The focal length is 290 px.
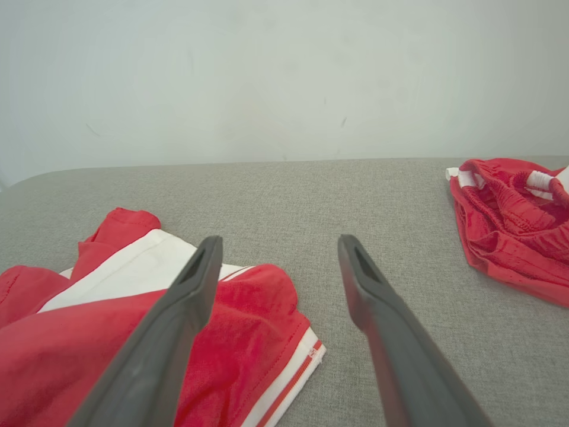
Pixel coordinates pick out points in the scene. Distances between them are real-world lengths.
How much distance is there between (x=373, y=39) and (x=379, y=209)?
0.958 ft

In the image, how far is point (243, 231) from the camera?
270mm

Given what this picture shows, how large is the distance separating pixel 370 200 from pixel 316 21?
11.91 inches

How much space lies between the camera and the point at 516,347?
16.0 cm

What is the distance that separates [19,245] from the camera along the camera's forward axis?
0.314m

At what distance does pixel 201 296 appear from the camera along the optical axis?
0.083 meters

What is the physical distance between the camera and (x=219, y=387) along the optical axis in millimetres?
157

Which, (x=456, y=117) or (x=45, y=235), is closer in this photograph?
(x=45, y=235)

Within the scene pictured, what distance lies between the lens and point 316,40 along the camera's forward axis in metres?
0.433

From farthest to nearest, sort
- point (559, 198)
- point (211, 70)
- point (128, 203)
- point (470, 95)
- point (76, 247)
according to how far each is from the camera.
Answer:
point (211, 70)
point (470, 95)
point (128, 203)
point (76, 247)
point (559, 198)

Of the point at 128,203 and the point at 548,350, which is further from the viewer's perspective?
the point at 128,203

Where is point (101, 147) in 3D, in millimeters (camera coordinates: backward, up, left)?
(-660, 151, 419)

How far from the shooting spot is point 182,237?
27.4 centimetres

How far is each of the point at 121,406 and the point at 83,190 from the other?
17.37 inches

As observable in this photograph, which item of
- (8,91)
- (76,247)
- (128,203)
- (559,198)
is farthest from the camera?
(8,91)

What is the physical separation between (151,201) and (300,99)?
0.298 m

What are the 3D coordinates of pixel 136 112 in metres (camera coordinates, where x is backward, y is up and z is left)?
(-0.584, 0.203, 0.300)

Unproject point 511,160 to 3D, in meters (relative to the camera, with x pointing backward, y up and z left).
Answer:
(-0.247, 0.047, -0.199)

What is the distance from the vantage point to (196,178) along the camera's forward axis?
15.15 inches

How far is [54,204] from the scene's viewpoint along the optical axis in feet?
1.255

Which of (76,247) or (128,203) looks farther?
(128,203)

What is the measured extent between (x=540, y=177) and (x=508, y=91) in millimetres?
282

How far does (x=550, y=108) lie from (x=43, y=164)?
1.075 meters
